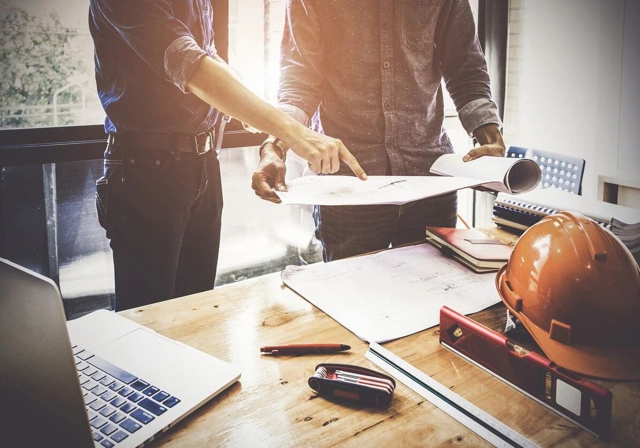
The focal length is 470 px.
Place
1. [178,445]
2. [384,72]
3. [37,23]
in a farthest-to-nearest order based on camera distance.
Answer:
1. [37,23]
2. [384,72]
3. [178,445]

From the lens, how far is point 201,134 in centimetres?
162

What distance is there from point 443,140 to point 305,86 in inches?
19.4

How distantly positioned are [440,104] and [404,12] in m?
0.31

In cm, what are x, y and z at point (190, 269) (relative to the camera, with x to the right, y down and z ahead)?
(-48, 17, 176)

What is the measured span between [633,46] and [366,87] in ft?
5.03

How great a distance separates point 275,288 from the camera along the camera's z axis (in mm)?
1035

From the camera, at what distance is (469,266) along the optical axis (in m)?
1.11

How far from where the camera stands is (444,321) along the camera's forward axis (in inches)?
31.5

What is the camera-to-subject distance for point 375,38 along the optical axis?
1.44 meters

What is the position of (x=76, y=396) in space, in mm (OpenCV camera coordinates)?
(-226, 161, 440)

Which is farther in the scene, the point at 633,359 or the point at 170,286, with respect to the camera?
the point at 170,286

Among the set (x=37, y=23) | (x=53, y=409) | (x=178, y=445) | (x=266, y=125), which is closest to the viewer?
(x=53, y=409)

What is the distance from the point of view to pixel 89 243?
221cm

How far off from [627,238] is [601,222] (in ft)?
0.24

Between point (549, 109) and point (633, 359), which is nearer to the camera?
point (633, 359)

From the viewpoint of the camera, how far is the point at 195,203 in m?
1.66

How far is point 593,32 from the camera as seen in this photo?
2.35 metres

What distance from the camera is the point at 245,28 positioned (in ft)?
7.84

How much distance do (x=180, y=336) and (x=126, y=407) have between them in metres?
0.22

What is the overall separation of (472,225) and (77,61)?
2.58m

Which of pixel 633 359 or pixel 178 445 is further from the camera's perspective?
pixel 633 359

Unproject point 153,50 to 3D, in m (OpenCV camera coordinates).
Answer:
(-0.42, -0.43, 1.18)
